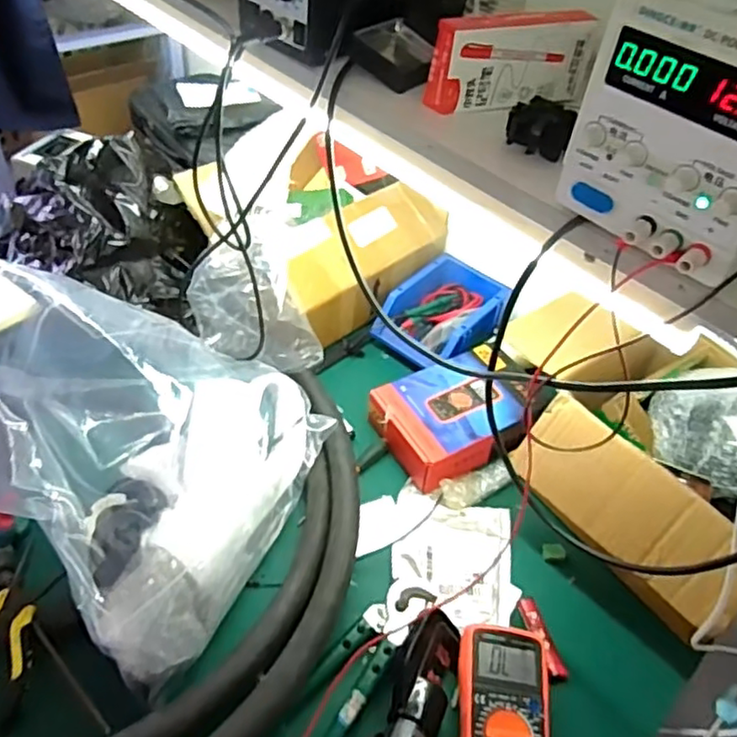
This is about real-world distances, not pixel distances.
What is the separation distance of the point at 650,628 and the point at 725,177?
19.90 inches

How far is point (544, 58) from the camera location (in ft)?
1.810

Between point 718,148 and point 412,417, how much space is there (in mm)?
490

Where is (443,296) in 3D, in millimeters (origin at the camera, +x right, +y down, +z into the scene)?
(117, -113, 993)

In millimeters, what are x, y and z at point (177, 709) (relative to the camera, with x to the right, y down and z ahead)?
(-161, 287, 571)

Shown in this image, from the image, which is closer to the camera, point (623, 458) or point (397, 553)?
point (623, 458)

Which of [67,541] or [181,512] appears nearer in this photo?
[67,541]

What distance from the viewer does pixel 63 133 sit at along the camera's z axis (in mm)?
1064

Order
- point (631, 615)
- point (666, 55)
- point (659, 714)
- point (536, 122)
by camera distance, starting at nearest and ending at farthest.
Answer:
point (666, 55) → point (536, 122) → point (659, 714) → point (631, 615)

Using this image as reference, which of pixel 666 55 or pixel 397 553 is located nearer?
pixel 666 55

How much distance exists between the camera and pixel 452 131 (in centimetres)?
54.8

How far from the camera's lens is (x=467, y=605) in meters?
0.693

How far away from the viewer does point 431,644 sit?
64.1 cm

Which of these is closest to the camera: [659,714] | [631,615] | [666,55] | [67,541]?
[666,55]

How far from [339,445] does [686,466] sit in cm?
37.2

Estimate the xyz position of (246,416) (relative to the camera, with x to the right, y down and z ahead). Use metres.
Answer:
(-0.140, 0.053, 0.748)

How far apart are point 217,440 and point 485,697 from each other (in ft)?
1.204

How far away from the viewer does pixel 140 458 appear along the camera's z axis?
2.277ft

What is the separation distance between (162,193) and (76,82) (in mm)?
377

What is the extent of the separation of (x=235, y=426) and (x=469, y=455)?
0.278 m

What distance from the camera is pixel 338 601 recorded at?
649 mm

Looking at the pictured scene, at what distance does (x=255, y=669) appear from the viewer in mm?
610

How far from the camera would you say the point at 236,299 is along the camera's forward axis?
80.4cm
